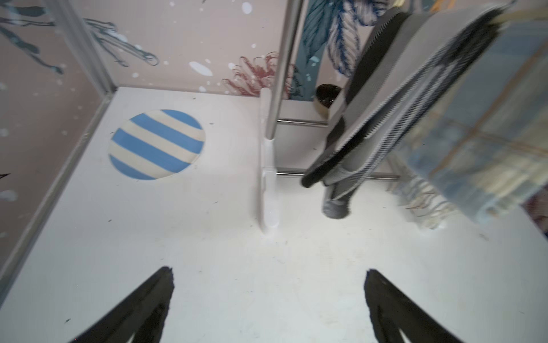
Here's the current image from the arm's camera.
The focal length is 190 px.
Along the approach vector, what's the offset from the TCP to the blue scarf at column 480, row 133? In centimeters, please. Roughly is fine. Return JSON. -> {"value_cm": 20}
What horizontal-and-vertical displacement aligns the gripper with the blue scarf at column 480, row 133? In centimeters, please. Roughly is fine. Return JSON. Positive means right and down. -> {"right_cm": 29, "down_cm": -1}
